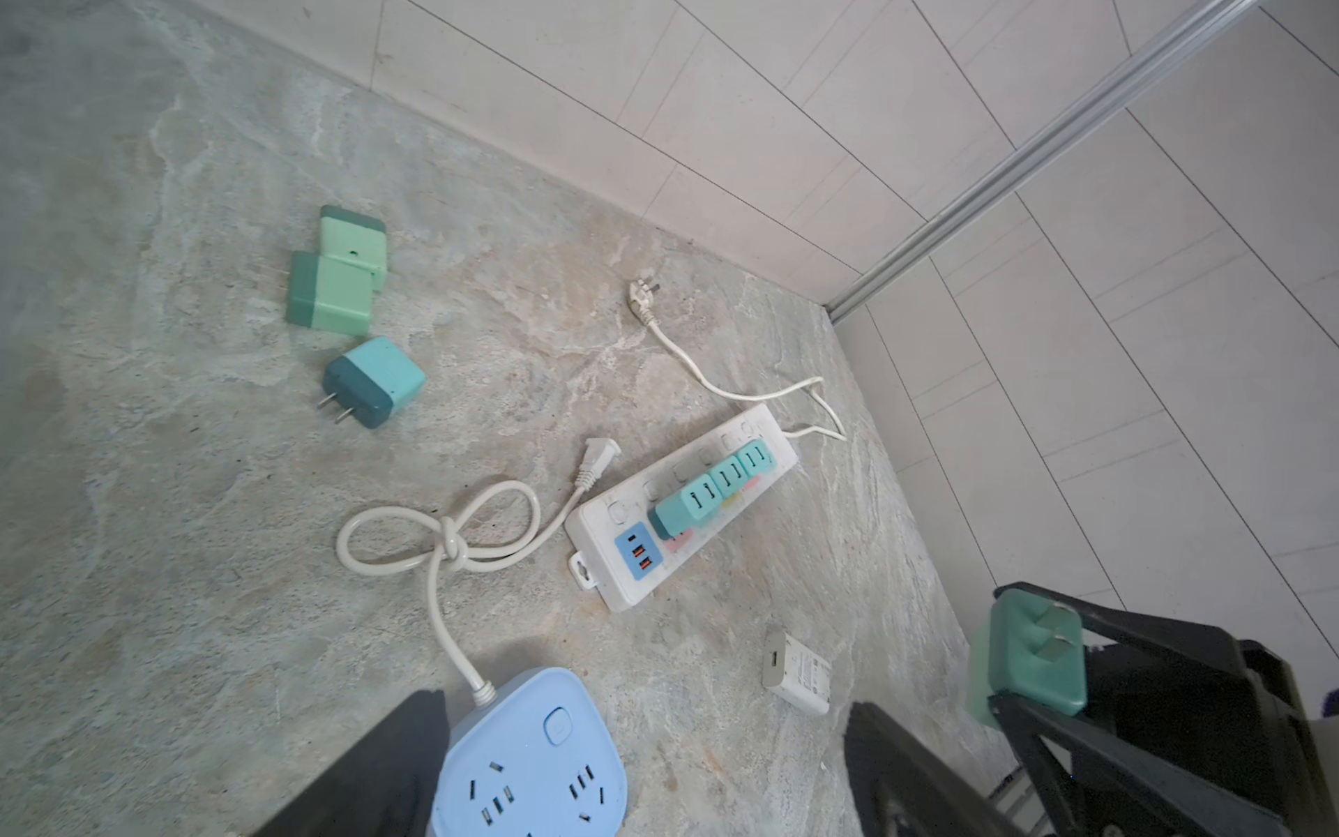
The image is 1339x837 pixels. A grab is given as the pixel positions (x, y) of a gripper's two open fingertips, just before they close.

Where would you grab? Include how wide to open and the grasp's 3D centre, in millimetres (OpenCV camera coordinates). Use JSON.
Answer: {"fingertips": [[330, 354], [409, 425]], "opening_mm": 63, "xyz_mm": [-183, -29, 306]}

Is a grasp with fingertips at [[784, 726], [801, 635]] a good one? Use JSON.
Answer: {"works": true}

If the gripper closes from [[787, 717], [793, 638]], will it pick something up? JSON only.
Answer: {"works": true}

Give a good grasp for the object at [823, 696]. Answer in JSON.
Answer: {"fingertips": [[778, 727], [794, 626]]}

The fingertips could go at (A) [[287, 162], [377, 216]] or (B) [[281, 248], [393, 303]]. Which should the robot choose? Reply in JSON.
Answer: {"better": "B", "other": "misses"}

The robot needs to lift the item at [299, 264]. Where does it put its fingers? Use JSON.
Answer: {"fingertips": [[276, 252], [396, 299]]}

